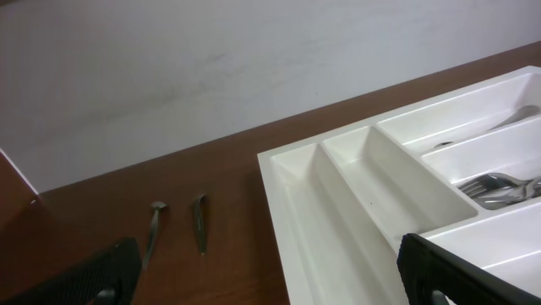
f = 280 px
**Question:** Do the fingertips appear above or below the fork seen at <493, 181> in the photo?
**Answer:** below

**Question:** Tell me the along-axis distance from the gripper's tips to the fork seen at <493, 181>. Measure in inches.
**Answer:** 7.2 inches

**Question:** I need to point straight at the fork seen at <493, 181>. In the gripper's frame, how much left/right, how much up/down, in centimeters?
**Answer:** 24.2 centimeters to the right, 8.6 centimeters down

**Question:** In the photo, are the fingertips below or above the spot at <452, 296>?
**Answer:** above

